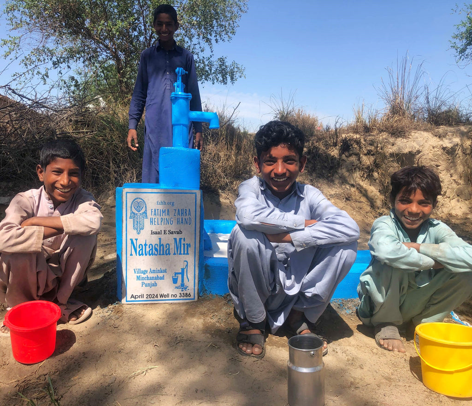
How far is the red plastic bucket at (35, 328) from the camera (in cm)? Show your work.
Edges: (32, 301), (32, 364)
Actual size: about 30.3 cm
Size in pixels = 364 - 301 = 63 px
Focal length: about 340 px
Depth = focal length * actual size / size in pixels = 340 * 30.3 / 63 = 163.5 cm
